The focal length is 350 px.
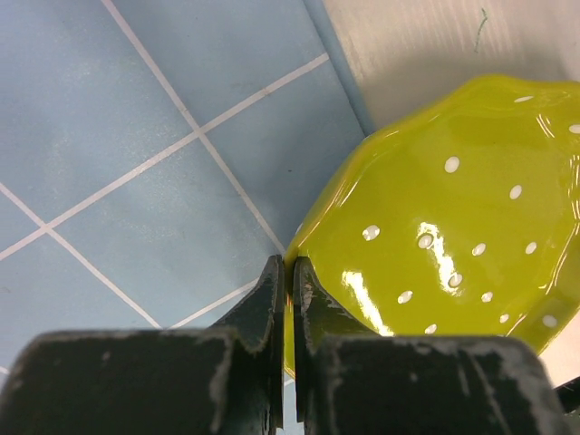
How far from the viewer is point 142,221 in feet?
0.540

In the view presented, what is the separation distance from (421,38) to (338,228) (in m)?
0.088

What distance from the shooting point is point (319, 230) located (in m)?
0.151

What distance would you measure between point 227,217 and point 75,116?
0.075m

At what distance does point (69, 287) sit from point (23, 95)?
0.299 ft

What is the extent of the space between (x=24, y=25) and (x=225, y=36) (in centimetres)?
6.9

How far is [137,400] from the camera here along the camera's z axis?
0.099 ft

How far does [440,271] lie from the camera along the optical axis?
184 millimetres

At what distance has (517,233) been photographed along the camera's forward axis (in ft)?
0.621

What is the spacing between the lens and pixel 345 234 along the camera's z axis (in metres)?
0.158

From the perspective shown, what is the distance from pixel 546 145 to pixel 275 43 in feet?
0.455

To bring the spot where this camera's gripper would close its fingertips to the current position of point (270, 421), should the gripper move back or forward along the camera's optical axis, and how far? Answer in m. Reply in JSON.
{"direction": "back", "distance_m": 0.077}

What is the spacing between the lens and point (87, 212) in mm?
158

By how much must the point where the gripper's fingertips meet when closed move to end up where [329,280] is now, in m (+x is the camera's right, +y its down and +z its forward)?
(0.018, 0.010, 0.015)

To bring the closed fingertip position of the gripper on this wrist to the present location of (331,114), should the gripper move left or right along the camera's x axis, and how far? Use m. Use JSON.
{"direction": "right", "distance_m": 0.018}

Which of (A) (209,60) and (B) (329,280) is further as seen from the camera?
(B) (329,280)

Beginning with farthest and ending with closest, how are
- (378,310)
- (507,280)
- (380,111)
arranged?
(507,280)
(378,310)
(380,111)

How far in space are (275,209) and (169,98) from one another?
2.69 inches

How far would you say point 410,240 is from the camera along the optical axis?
0.171 meters

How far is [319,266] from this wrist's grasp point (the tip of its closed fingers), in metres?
0.017

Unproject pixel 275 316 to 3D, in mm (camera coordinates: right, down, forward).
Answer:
(-5, 24, 86)

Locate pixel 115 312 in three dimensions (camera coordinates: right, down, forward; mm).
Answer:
(-95, 50, 185)

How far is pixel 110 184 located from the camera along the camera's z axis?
15.4 centimetres

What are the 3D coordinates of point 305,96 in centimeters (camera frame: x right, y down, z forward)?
(0.4, -5.1, 15.1)

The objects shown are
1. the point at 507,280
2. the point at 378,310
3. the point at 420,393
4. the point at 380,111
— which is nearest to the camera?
the point at 420,393

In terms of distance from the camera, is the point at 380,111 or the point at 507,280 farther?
the point at 507,280
